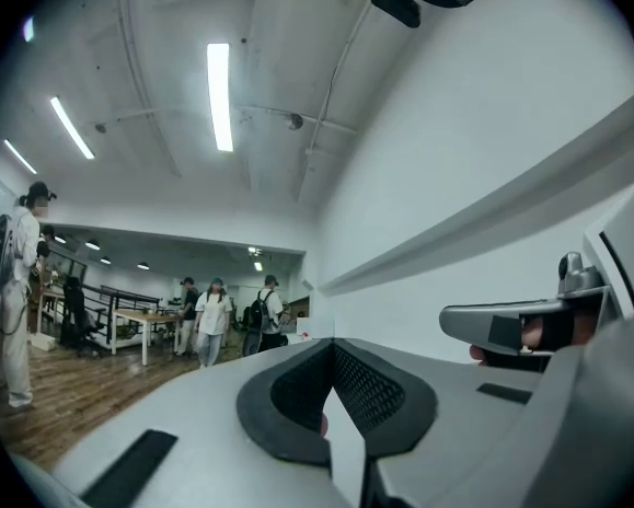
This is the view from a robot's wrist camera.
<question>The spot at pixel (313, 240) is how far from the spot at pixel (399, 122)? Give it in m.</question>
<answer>2.165 meters</answer>
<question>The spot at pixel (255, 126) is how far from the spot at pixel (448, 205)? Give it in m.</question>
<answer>2.241 meters</answer>
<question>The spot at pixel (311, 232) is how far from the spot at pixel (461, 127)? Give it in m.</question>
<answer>2.533 meters</answer>
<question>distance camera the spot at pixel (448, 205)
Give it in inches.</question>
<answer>22.0 inches</answer>
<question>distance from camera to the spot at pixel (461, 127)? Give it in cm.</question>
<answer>46.3 centimeters</answer>
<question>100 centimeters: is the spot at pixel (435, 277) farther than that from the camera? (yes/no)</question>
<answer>no</answer>
